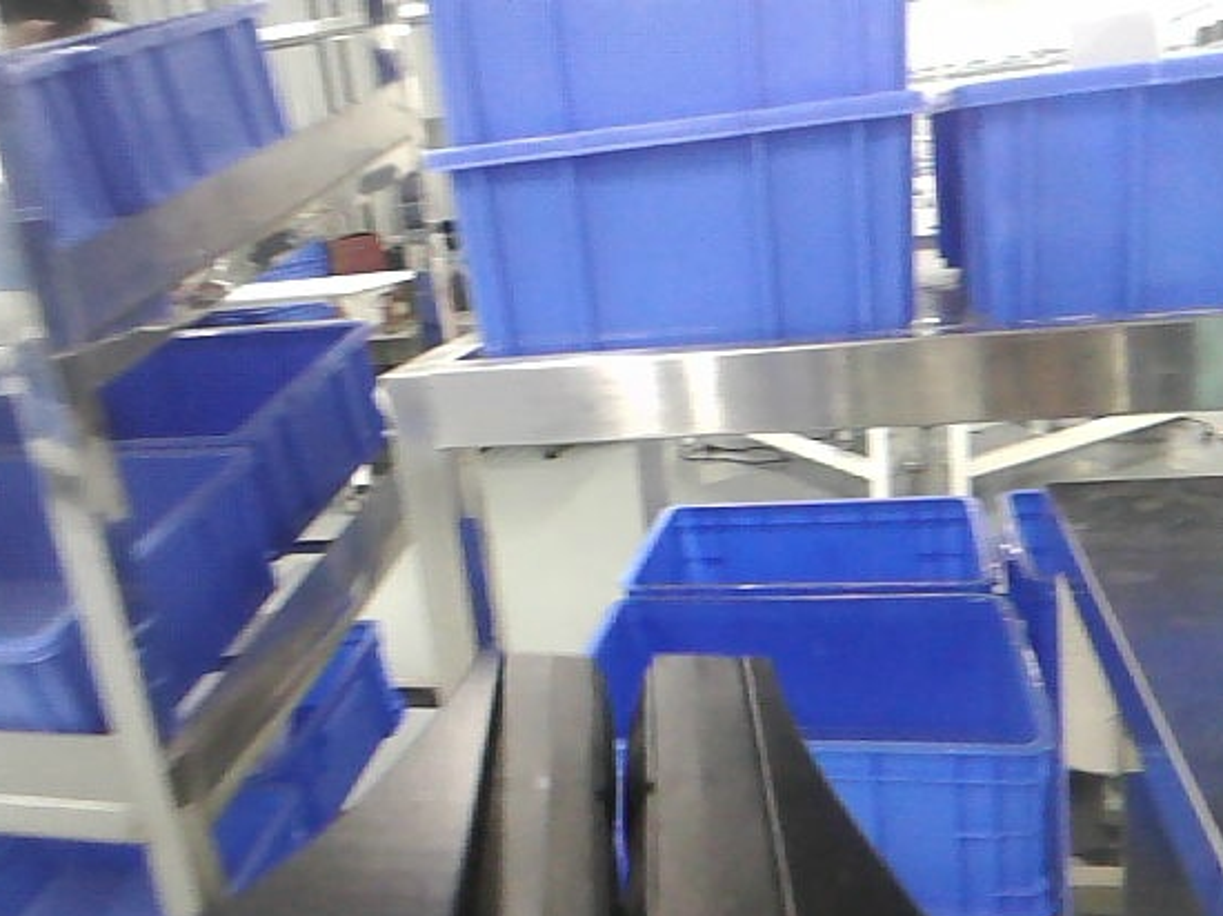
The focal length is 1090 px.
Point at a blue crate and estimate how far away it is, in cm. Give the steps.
Location: (752, 223)
Edge pixels: (471, 262), (910, 210)
Size in pixels = √((910 - 471)² + (262 - 210)²) = 442 px
Actual size ≈ 31.1 cm
Distance = focal length × actual size / size in pixels = 1090 × 31.1 / 442 = 76.7 cm
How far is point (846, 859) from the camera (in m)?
0.081
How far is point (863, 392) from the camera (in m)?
0.736
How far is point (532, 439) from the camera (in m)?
0.798
